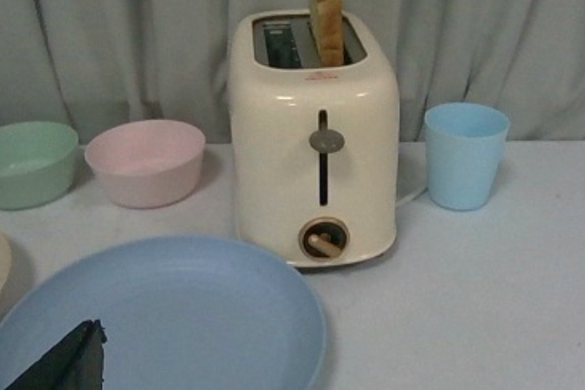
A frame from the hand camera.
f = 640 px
1. Teleop here, how wide is the light blue cup so I can set the jaws? I need it in millimetres. A rough figure will do. Number only.
66
2. How much length does the light blue cup have? I need it in millimetres. A rough figure will do. Number only.
104
3. Farther one, the blue plate or the pink bowl at <133, 178>?
pink bowl
4. Is the green bowl at <16, 149> or is the light blue cup the farther one from the camera?
green bowl
